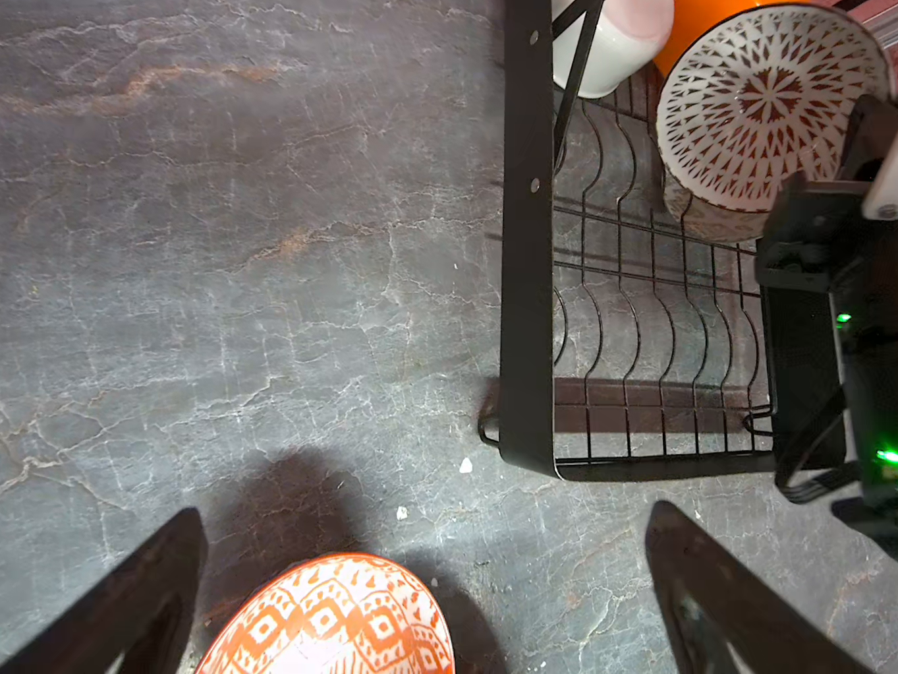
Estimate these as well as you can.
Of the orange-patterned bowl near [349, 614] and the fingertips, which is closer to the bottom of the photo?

The orange-patterned bowl near [349, 614]

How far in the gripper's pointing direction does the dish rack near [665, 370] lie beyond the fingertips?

23.5 centimetres

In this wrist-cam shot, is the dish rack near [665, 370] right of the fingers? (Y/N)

Y

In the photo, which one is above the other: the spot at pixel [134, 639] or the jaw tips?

The jaw tips

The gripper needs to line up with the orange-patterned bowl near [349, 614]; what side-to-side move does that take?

Left 3.9 centimetres

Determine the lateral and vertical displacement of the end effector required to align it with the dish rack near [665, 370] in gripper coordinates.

Right 20.3 centimetres; down 14.4 centimetres

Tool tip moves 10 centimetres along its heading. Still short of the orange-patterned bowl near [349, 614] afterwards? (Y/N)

N

